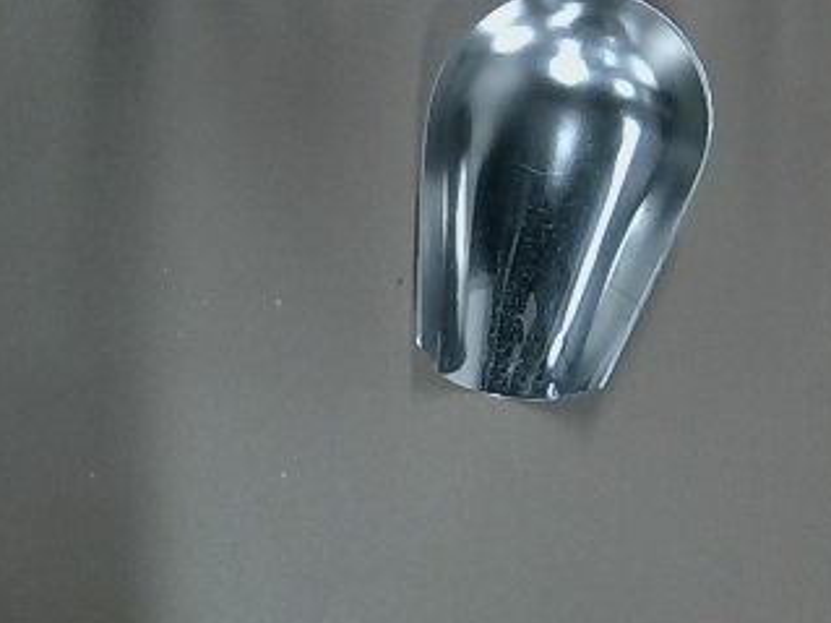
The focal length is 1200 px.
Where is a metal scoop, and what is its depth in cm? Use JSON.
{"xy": [569, 113], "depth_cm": 42.4}
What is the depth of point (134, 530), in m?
0.448
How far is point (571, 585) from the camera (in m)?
0.451
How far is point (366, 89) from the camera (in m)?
0.453
